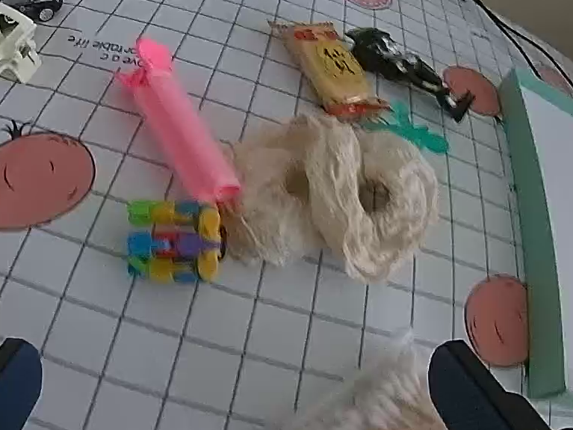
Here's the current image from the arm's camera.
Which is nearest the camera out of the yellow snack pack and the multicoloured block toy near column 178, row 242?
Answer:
The multicoloured block toy, I think.
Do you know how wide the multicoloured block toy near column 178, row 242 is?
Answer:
Best guess: 1.6 in.
